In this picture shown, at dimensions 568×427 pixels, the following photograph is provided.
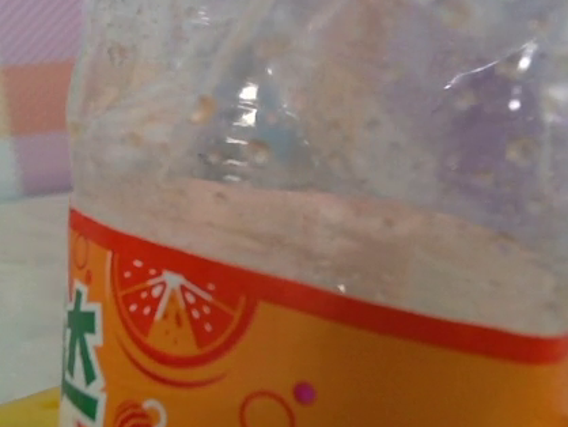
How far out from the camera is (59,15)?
499 mm

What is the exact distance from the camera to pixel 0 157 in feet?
1.891

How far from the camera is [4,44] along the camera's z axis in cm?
49.3

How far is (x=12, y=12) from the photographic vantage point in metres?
0.477

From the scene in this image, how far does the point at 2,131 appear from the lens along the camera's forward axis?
0.555 meters

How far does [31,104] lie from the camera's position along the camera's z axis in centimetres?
55.0

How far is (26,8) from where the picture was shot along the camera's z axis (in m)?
0.481

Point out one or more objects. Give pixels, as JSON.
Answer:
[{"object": "orange-labelled bottle", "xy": [337, 382]}]

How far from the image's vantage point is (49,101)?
558 millimetres
